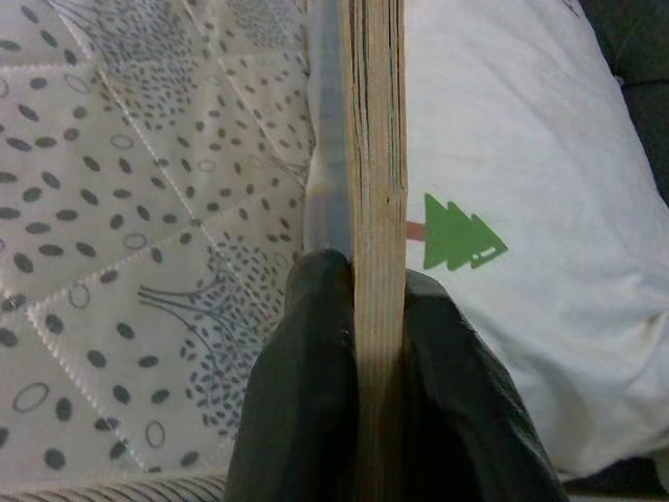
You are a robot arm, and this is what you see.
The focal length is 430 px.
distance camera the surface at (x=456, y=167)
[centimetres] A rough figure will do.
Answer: about 24cm
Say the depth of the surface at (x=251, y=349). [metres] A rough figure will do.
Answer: about 0.23m
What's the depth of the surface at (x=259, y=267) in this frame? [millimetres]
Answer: about 255mm
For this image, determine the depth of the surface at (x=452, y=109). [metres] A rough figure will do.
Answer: about 0.25m
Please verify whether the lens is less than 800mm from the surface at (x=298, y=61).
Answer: yes
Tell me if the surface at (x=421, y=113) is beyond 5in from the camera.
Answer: yes
